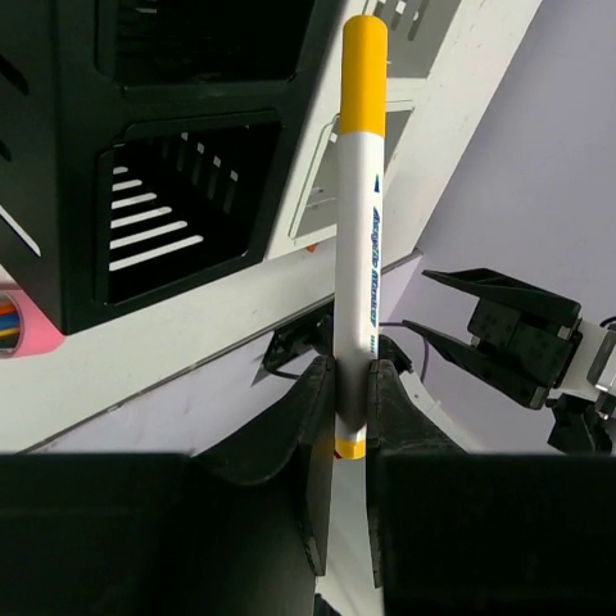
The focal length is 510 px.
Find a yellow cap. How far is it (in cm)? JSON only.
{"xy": [363, 32], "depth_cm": 13.0}
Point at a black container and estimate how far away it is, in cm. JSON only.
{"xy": [139, 125], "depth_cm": 16.1}
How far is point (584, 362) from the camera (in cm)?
40.0
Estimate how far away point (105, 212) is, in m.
0.174
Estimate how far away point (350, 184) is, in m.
0.135
